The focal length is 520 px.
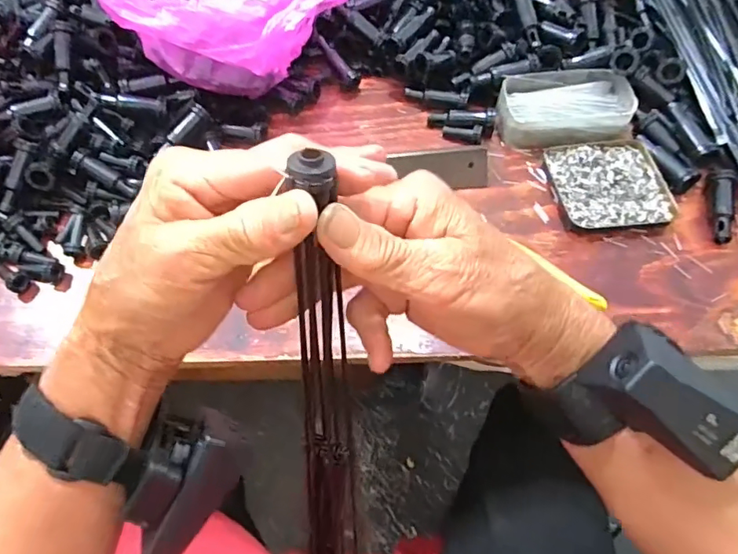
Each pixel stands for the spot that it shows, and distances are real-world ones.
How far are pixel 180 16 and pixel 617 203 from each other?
42.1 cm

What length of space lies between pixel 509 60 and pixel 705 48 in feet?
0.601

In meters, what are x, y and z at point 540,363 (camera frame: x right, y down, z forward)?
(0.080, 0.040, 0.253)

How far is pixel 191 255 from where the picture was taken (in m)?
0.197

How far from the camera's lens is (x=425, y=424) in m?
1.083

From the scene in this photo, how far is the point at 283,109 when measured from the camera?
1.794 ft

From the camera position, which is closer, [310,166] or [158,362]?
[310,166]

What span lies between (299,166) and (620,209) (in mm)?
372

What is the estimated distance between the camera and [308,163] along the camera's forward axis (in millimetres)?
200

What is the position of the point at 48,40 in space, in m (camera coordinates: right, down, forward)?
(-0.316, -0.233, 0.488)

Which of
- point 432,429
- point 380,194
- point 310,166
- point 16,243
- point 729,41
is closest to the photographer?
point 310,166

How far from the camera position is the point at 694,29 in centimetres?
52.8

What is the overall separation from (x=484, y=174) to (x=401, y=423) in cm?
70.5

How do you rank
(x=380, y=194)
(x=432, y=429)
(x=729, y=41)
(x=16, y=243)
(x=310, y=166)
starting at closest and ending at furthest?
1. (x=310, y=166)
2. (x=380, y=194)
3. (x=16, y=243)
4. (x=729, y=41)
5. (x=432, y=429)

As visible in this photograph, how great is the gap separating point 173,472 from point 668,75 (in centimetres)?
55.5

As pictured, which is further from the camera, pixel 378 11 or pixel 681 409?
pixel 378 11

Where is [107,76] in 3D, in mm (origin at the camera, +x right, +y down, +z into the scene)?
(-260, -199, 498)

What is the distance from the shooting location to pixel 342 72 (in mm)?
535

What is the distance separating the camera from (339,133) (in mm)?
528

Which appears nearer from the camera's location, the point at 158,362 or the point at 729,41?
the point at 158,362

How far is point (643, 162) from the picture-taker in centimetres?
49.9

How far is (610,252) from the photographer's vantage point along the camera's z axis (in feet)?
1.515

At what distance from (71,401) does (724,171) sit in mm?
534
